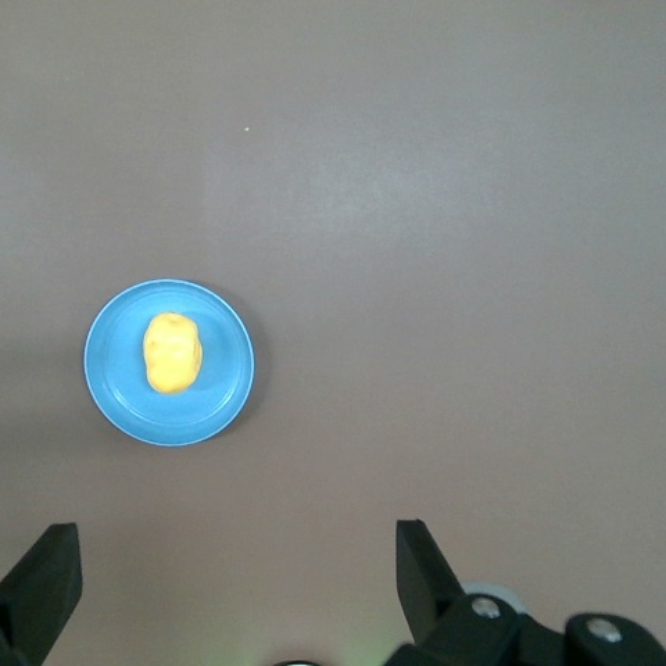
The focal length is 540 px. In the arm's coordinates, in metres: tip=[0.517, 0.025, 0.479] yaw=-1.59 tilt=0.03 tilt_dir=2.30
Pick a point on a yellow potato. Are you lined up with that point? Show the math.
Yellow potato: at (174, 350)
Going straight down, the gripper lands at: (271, 329)
Offset right in the image ≈ -0.105 m
Offset up in the image ≈ -0.015 m
Image right, in the arm's axes = (cos(yaw), sin(yaw)) = (cos(-1.59), sin(-1.59)) = (-0.019, -1.000)
Image up, in the arm's axes = (-sin(yaw), cos(yaw)) = (1.000, -0.019)
Move = offset right × image right + offset up × image up = -0.105 × (-0.019, -1.000) + (-0.015) × (1.000, -0.019) = (-0.013, 0.105) m
Goal = tip + move = (0.517, 0.025) + (-0.013, 0.105) = (0.504, 0.130) m
Distance to move = √((-0.013)² + 0.105²) = 0.106 m
Lined up (within 0.02 m)? 0.106 ≥ 0.02, so no
